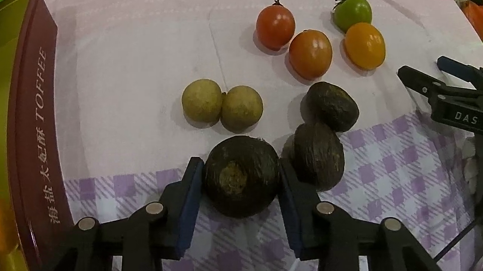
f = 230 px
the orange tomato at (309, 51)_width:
0.032 meters
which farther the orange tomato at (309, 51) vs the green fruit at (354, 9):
The green fruit
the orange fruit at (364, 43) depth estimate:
0.161 meters
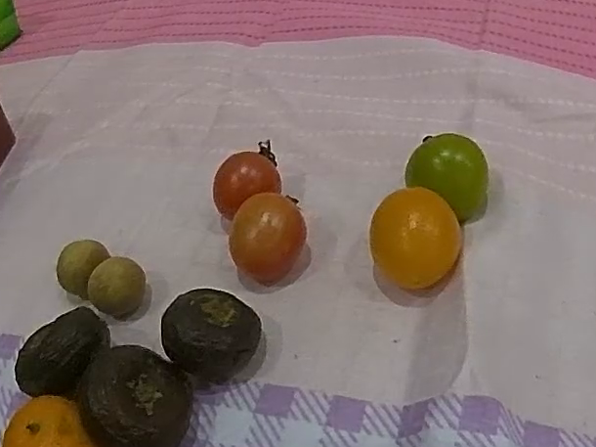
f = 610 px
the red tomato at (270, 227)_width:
0.029 meters
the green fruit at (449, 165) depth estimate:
0.240 meters
